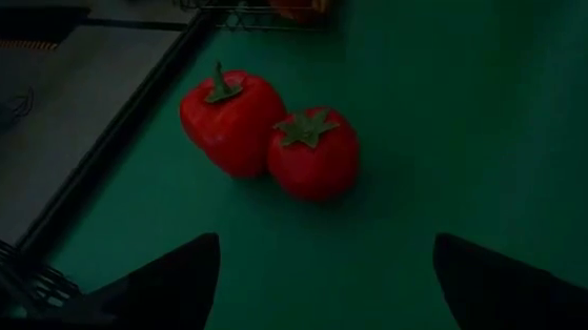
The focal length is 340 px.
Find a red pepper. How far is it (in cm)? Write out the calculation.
Position in the image: (232, 108)
Edges: (205, 152), (271, 87)
Apparent span = sqrt((271 - 205)^2 + (152 - 87)^2) = 93 px
Actual span ≈ 6.7 cm
Distance from the camera = focal length * actual span / apparent span = 340 * 6.7 / 93 = 24.5 cm
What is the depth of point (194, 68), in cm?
40.8
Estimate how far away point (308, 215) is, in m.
0.27
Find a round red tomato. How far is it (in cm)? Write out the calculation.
Position in the image: (312, 153)
Edges: (313, 108), (313, 200)
Apparent span = 200 - 108 = 92 px
Actual span ≈ 6.3 cm
Distance from the camera = focal length * actual span / apparent span = 340 * 6.3 / 92 = 23.3 cm
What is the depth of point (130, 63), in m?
2.20
